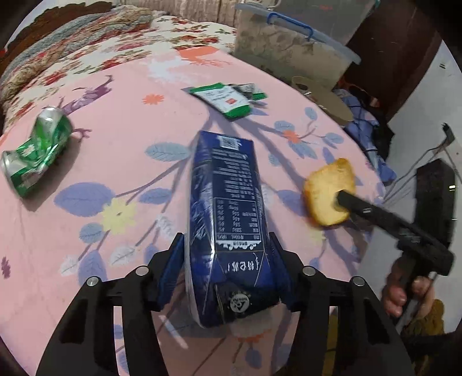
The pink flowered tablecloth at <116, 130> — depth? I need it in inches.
Approximately 6.8 in

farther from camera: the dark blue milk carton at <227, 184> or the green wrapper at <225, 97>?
The green wrapper

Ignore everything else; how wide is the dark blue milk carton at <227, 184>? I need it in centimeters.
Approximately 4.5 cm

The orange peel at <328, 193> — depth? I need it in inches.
Approximately 6.5 in

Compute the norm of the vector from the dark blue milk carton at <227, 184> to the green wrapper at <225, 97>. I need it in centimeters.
Approximately 19.0 cm

